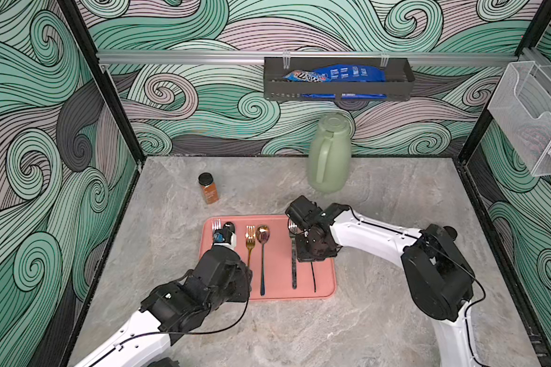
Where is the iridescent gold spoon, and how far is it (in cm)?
(263, 232), 100.2 cm
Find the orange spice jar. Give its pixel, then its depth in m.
(211, 191), 1.059 m
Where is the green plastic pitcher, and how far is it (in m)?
(329, 159), 0.981 m
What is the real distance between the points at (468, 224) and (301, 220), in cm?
60.5
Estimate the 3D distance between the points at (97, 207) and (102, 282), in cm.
22.0
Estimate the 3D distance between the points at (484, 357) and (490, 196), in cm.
53.2
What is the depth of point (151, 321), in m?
0.510
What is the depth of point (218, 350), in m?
0.818
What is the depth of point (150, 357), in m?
0.506
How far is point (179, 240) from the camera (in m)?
1.018
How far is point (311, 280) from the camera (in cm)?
91.2
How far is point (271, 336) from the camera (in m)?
0.838
